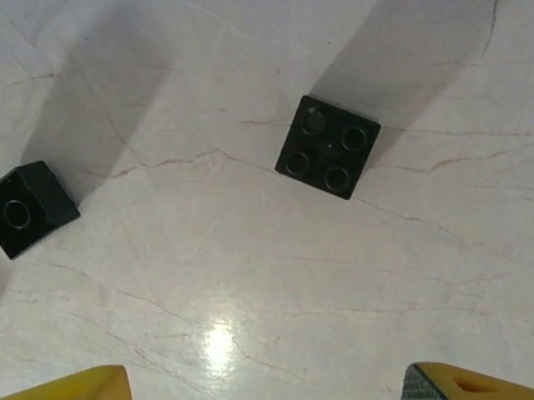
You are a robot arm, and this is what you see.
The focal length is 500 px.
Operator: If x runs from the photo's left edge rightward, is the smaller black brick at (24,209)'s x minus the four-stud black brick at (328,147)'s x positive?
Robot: No
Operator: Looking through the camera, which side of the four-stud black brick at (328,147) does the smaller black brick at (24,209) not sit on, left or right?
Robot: Right
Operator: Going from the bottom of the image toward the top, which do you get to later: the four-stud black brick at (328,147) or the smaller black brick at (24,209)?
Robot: The four-stud black brick
